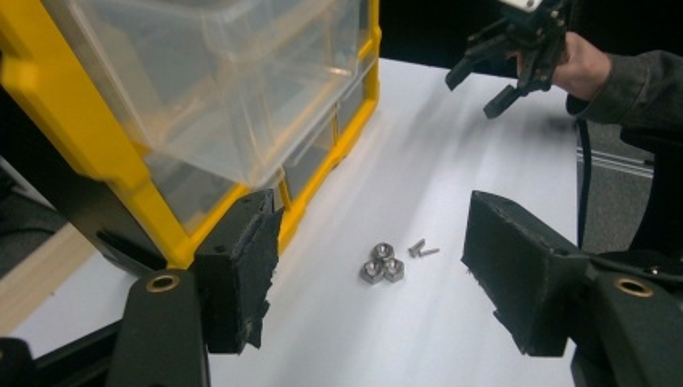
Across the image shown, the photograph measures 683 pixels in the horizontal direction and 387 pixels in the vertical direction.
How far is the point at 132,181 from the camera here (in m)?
0.191

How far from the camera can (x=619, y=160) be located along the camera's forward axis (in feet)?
4.587

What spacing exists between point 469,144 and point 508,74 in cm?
25.6

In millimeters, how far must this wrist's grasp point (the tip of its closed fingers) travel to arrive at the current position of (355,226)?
299

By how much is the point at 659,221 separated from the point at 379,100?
0.464 metres

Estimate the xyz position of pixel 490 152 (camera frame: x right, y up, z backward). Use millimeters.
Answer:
(207, 58, -485)

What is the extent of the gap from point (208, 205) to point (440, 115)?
39.8 centimetres

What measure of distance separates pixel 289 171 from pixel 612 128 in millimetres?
1723

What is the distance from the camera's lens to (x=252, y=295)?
0.266 feet

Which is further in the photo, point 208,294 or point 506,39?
point 506,39

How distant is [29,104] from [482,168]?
451 millimetres

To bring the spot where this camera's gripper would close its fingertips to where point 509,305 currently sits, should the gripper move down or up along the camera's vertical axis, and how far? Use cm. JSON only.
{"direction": "down", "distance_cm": 1.9}

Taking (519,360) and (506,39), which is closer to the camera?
(519,360)

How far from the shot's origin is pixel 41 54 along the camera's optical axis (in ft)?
0.446

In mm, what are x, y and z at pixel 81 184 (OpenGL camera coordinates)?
(-168, 6, -224)

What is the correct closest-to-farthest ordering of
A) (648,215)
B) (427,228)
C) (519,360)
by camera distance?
(519,360)
(427,228)
(648,215)

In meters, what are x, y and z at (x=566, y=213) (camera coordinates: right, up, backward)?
(0.265, -0.023, -0.411)

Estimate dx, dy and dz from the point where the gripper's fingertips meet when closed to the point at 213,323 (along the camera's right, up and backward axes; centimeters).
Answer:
(-3.7, -2.0, 3.9)

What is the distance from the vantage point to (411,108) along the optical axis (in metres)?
0.558

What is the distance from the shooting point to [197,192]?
0.256 m

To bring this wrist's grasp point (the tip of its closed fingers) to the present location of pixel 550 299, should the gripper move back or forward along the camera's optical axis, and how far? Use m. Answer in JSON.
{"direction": "back", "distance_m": 0.042}

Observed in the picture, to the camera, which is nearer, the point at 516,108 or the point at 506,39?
the point at 506,39

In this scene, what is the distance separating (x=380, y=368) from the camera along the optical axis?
12.11 inches

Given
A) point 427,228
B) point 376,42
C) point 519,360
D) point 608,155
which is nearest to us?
point 519,360

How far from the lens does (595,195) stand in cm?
128.6

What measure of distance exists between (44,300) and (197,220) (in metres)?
0.246

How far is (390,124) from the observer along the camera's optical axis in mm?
534
